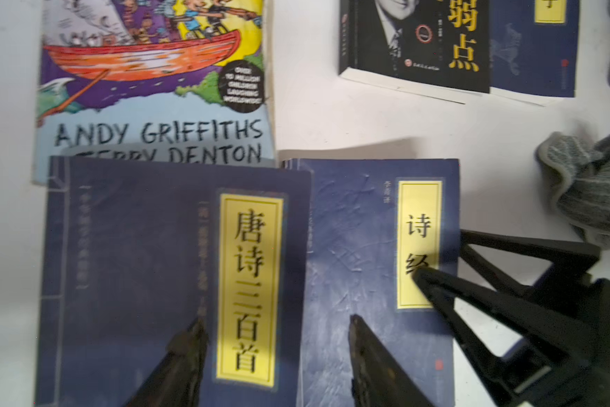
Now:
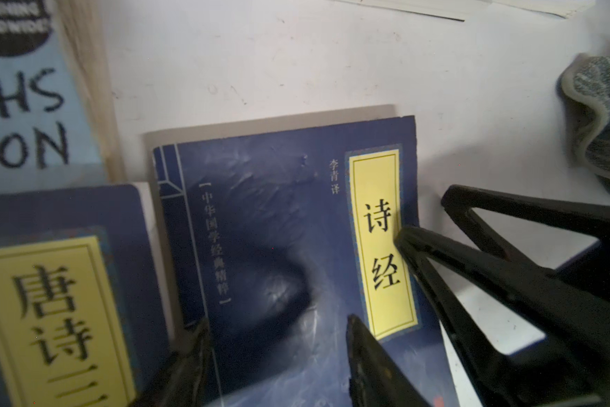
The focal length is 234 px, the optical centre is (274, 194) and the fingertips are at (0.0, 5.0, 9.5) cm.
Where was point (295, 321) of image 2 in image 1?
[348, 277]
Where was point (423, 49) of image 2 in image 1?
[436, 119]
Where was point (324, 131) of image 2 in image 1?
[383, 162]
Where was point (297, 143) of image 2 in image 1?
[364, 167]
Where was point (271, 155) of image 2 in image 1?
[348, 172]
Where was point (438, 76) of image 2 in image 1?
[445, 137]
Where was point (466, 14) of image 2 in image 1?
[467, 100]
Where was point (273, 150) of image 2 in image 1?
[350, 169]
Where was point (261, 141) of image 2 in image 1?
[344, 163]
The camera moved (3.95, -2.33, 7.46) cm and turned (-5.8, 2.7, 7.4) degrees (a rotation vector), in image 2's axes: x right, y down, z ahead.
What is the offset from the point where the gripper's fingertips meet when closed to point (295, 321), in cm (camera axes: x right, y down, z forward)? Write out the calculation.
Same point in image 1: (348, 277)
Lens distortion: small
Corrected for the turn = (348, 277) rotated by (5.8, -2.7, -7.4) degrees = (342, 241)
Disparity in y = 241 − 321 = -80 px
Pixels from centre = 241 − 194 = 47 px
Depth = (focal length × move down − pixels from centre × move ahead) ÷ disparity = (234 × (-2.33) − 47 × 7.46) ÷ (-80) = (-545.22 − 350.62) ÷ (-80) = -895.84 ÷ (-80) = 11.2 cm
Right of the camera ≈ 1.0 cm
Down from the camera ≈ 5.7 cm
From the fingertips = (right, down, depth) − fingertips = (1.0, 5.7, 11.2) − (0.0, 5.0, 9.5) = (1.0, 0.7, 1.7) cm
Would the fingertips close on that exact spot? maybe
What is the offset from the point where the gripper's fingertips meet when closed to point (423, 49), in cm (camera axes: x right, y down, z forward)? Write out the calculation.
Same point in image 1: (436, 119)
Lens distortion: small, but non-square pixels can throw off triangulation
Depth by eye ≈ 14.4 cm
Right of the camera ≈ 9.2 cm
Down from the camera ≈ -8.4 cm
From the fingertips = (right, down, depth) − fingertips = (9.2, -8.4, 14.4) − (0.0, 5.0, 9.5) = (9.2, -13.4, 4.9) cm
Would the fingertips close on that exact spot? no
